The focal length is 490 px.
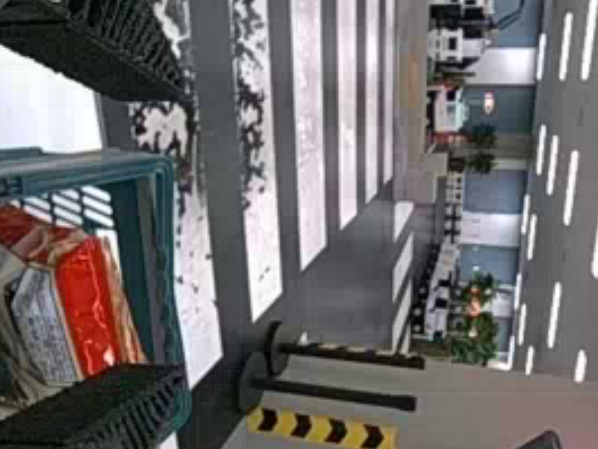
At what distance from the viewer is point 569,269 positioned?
7221 mm

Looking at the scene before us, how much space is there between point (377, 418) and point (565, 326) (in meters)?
6.084

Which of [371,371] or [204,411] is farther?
[371,371]

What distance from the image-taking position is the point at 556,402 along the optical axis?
2548 millimetres

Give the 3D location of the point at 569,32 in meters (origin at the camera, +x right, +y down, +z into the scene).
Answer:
(5.037, -3.593, 8.546)

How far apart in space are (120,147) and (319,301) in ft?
7.711

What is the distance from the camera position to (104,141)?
1.575m

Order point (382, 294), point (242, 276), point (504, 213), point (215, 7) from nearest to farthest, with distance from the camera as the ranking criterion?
1. point (215, 7)
2. point (242, 276)
3. point (382, 294)
4. point (504, 213)

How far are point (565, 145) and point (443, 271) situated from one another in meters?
3.824

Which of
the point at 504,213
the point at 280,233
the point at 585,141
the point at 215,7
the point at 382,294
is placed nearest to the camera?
the point at 215,7

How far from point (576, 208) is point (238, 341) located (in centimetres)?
654.1

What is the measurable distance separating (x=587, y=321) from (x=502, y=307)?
761.0cm

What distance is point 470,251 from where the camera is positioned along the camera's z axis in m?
14.120

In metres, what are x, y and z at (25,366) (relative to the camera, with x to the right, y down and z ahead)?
(-0.139, 0.074, 0.270)

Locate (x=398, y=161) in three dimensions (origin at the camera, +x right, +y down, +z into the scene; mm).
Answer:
(1339, -845, 6449)

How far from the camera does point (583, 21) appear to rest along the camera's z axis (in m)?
7.485

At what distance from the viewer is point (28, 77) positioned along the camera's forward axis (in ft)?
4.344

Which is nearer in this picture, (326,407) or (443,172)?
(326,407)

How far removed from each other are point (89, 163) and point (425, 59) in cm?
738.2

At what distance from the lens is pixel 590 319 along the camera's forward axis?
5845 mm

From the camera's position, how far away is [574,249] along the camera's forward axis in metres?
7.096

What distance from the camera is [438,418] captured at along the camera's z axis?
2510 millimetres
